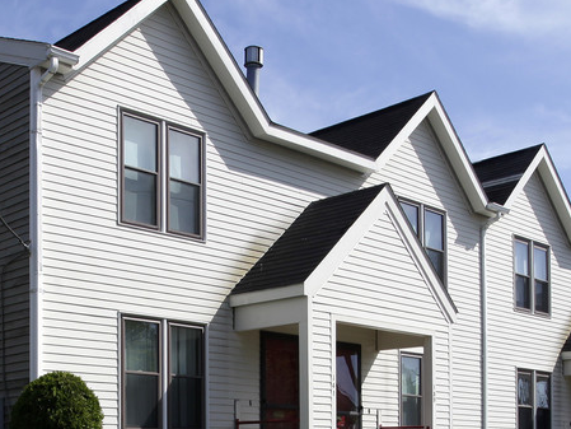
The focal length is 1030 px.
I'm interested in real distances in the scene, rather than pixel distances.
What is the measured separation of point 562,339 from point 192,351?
39.3 feet

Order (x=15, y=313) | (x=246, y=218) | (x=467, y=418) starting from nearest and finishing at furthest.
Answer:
1. (x=15, y=313)
2. (x=246, y=218)
3. (x=467, y=418)

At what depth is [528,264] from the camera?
2330 centimetres

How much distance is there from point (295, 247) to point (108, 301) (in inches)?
125

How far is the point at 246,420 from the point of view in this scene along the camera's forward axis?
51.1 ft

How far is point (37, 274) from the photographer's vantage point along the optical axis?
1347cm

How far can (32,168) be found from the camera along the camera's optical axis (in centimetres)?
1378

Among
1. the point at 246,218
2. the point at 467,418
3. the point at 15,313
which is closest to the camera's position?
the point at 15,313

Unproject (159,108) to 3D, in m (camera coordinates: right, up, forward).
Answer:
(-1.85, 1.54, 15.49)

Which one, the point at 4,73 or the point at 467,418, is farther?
the point at 467,418

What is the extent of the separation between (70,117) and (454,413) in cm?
996

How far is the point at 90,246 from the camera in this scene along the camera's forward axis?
46.6 feet

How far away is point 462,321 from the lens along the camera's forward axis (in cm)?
2082

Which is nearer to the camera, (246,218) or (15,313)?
(15,313)

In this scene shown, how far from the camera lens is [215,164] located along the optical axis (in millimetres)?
16081

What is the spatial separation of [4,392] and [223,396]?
10.7 feet

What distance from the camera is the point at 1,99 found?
14.7 metres

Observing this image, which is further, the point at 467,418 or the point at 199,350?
the point at 467,418

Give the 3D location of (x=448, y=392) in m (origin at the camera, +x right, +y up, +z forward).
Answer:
(2.67, -2.92, 16.66)

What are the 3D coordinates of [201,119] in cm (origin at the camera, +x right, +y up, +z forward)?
(-127, 144, 1600)

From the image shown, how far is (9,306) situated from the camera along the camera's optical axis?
13.9m

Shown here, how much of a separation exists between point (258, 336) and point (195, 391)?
1.60m

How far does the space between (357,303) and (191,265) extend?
2.55m
